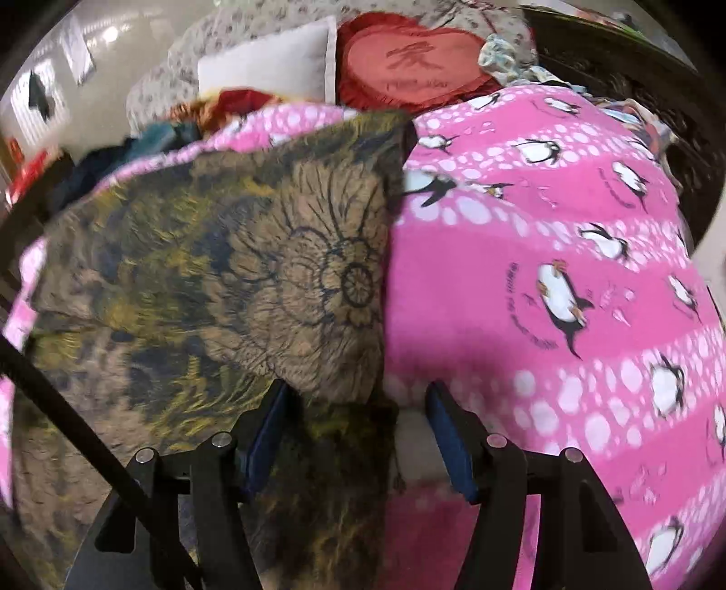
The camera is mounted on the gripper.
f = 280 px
Operator: How far does the spot at pixel column 407, row 97 lie from the point of view of this shot? I need it in centimetres. Roughly is fine. Just the number.
Robot: 44
Operator: So how far away from us is the spot at pixel column 473, row 327 in this picture? I need it in centimetres. Roughly is fine. Just the number.
Robot: 12
Operator: If I'm looking through this camera, how far away is the spot at pixel column 450, row 495? I need it in centimetres. Roughly is fine. Just the number.
Robot: 10
Operator: Quick one: depth of the spot at pixel column 532, row 426? I need it in centimetres. Roughly is fine. Just the number.
Robot: 11
